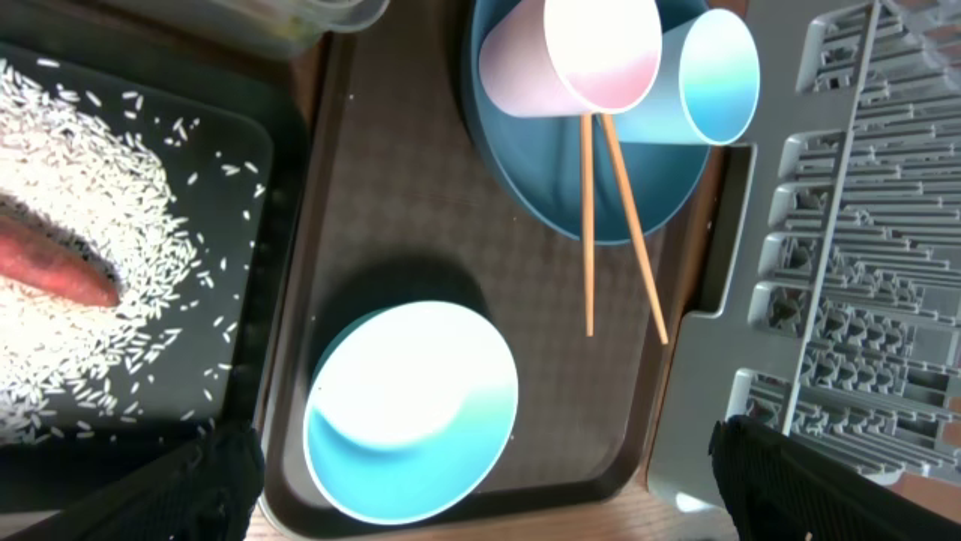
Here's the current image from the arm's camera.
Q: how far left or right do the fingers have to go to be in line with the carrot near column 38, row 263
Measure in inches.
A: left: 6.9 inches
Q: Forward gap along the tool axis between gripper tips and the carrot near column 38, row 263 (inches)?
A: about 4.0 inches
